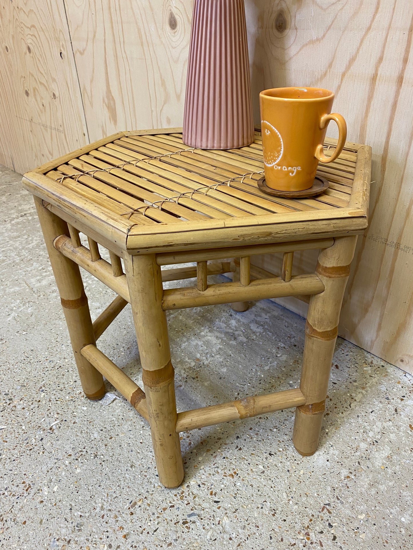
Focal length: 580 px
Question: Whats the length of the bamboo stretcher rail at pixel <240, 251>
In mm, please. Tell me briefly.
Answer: Looks like 180 millimetres.

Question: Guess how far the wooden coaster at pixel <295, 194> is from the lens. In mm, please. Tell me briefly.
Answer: It's 618 millimetres away.

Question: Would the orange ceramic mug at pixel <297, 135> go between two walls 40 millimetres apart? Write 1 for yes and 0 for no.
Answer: 0

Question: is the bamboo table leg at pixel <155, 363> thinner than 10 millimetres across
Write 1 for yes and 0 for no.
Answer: 0

